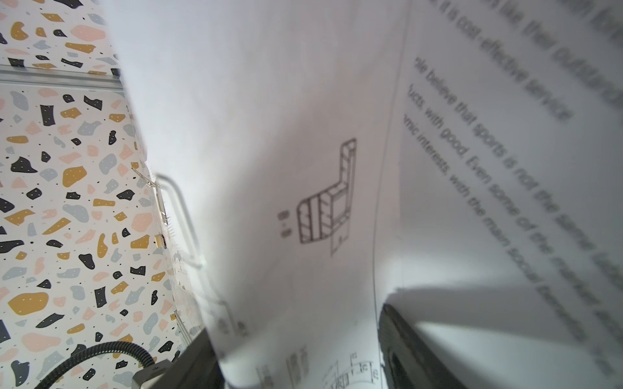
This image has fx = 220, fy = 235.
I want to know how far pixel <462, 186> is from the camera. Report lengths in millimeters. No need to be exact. 64 mm
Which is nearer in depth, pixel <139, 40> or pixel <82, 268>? pixel <139, 40>
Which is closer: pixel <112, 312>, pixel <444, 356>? pixel <444, 356>
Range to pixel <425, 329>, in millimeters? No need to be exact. 80 mm
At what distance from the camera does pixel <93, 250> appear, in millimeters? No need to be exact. 647 mm
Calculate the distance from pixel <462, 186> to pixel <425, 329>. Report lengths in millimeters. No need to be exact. 52 mm
